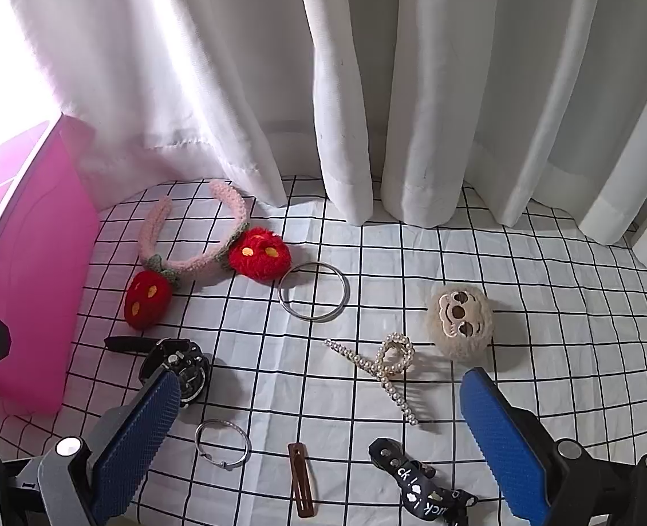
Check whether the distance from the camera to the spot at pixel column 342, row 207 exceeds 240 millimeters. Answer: yes
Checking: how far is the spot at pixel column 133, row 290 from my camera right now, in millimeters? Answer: 348 millimeters
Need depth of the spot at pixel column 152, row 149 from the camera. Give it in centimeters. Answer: 45.6 centimeters
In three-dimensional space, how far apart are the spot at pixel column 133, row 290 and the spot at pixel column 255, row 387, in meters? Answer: 0.173 meters
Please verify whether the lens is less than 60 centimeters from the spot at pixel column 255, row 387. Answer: yes
